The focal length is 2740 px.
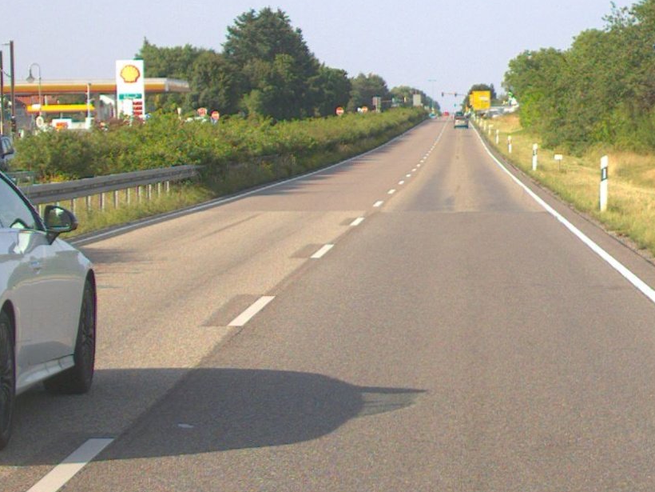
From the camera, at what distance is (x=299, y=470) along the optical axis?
12.3 metres

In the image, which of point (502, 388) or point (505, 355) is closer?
point (502, 388)

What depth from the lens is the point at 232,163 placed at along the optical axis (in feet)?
224

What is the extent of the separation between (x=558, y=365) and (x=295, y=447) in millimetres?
4664

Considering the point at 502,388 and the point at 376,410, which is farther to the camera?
the point at 502,388

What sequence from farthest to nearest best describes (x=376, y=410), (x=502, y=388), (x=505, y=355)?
(x=505, y=355)
(x=502, y=388)
(x=376, y=410)

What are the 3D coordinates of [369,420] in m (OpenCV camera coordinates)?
(0.22, 0.90, 14.36)

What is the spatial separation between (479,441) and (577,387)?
281 centimetres

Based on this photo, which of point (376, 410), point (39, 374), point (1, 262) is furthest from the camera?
point (376, 410)

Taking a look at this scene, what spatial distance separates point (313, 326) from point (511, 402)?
5.93m

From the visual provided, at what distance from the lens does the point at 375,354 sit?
60.5ft

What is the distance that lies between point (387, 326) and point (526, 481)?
8.92 meters

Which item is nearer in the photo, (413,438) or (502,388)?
(413,438)

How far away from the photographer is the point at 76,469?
1228 centimetres

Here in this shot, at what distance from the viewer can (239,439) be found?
44.0 feet

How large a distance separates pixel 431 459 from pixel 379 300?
1169cm

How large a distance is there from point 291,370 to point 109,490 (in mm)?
5660

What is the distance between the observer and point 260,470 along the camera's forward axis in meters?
12.2

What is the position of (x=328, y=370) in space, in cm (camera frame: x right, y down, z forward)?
(1, 78, 1720)

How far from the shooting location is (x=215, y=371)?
17167 millimetres

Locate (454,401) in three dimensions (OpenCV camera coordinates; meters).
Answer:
(0.71, 0.86, 15.27)

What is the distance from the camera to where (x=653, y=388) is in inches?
631

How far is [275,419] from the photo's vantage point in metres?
14.4
